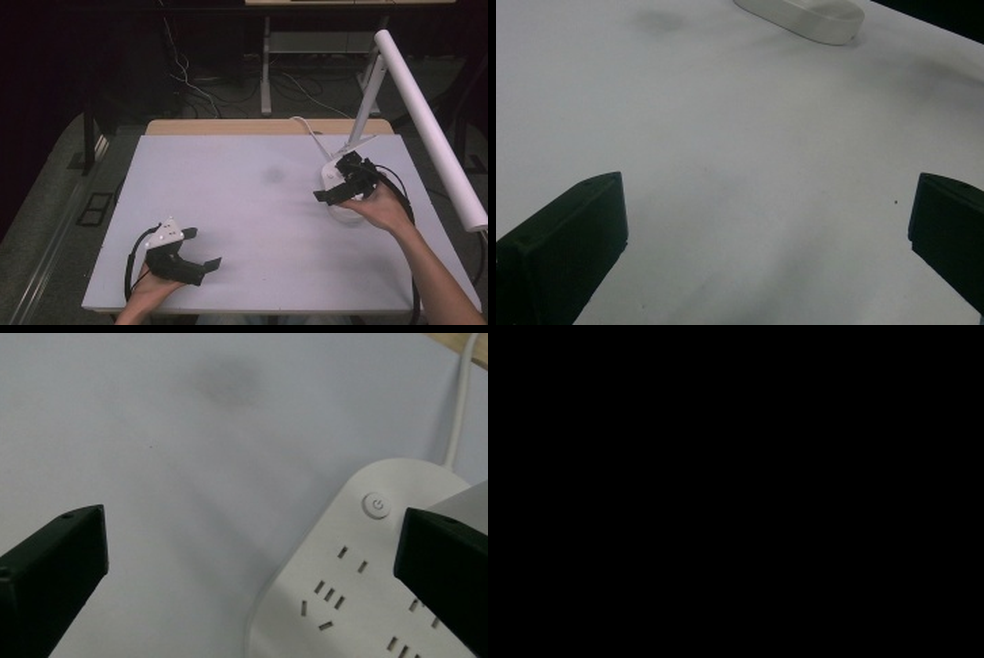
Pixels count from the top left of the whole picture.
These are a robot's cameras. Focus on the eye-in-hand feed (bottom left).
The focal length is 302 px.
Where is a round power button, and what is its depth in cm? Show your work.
Pixel: (376, 505)
Edges: (363, 506), (389, 506)
Apparent span = 389 - 363 = 26 px
Real span: about 1.6 cm
Depth = focal length * real span / apparent span = 302 * 1.6 / 26 = 18.6 cm
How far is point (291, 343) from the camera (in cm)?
26.1
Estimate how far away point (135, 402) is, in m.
0.242
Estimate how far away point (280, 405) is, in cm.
23.8
